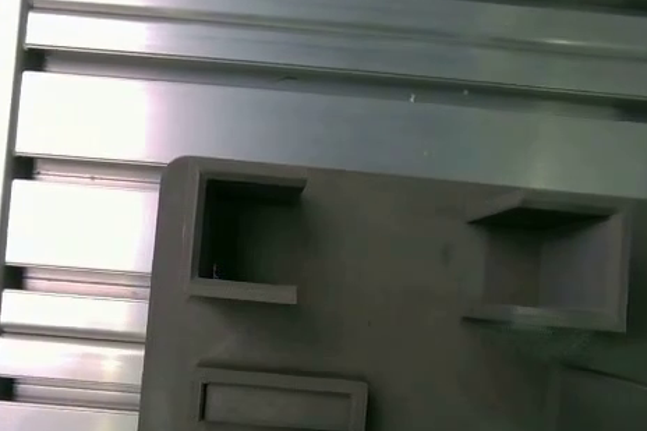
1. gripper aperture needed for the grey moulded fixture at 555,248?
4.7 cm
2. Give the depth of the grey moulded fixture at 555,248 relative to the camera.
18.2 cm
